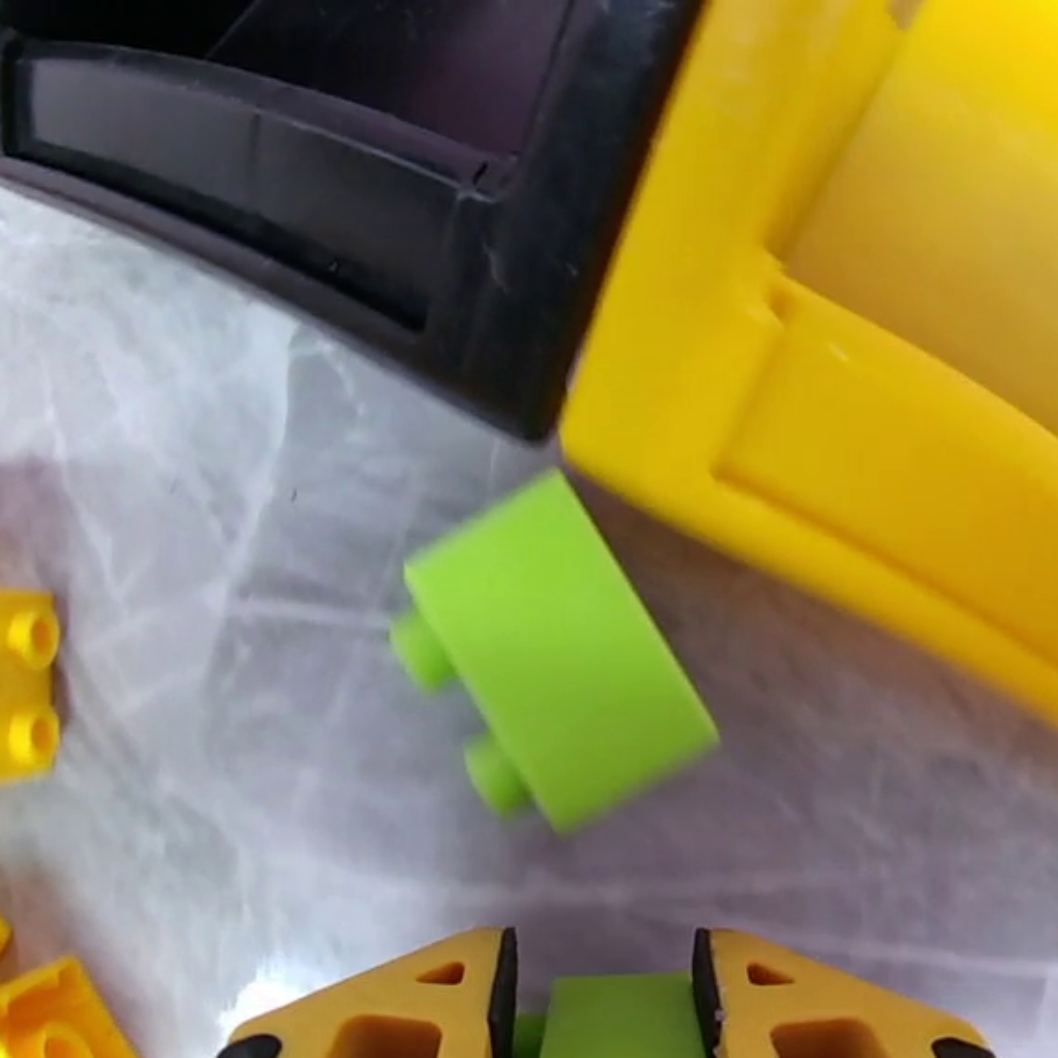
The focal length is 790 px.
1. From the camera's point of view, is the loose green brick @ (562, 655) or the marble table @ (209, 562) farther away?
marble table
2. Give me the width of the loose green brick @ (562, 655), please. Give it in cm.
1.9
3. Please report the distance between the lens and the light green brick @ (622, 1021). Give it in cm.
7.9
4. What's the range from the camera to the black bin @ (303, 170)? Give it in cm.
7.2
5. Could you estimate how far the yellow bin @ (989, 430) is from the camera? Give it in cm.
6.2
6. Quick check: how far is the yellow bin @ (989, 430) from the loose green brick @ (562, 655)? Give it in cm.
4.5
